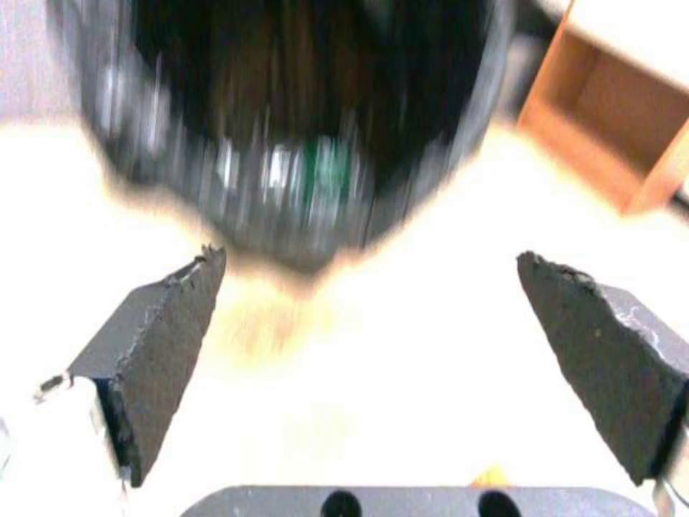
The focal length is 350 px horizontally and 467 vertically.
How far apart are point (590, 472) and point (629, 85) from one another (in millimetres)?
1115

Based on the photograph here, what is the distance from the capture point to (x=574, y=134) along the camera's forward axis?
40.86 inches

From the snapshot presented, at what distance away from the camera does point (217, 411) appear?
1.241 ft

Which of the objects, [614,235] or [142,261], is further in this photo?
[614,235]

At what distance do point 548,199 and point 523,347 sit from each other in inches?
18.09

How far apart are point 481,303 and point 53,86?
77.4cm

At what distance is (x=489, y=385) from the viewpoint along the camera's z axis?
492 millimetres

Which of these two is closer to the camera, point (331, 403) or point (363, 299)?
point (331, 403)

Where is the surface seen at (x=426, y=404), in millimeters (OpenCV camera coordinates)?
(105, 141, 450)

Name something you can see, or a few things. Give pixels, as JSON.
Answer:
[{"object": "bin", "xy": [288, 108]}, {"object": "blurred green-labelled bottle", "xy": [323, 169]}]

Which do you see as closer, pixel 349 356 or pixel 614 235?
pixel 349 356

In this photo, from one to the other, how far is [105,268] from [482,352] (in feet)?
1.730

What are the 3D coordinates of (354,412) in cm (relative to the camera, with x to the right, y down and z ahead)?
(1.1, 13.8, 41.8)

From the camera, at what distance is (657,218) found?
982 millimetres

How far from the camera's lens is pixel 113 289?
431 mm

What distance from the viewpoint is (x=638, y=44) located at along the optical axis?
89.2 cm

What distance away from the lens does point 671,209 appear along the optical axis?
41.02 inches

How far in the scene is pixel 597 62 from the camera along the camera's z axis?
1196 mm
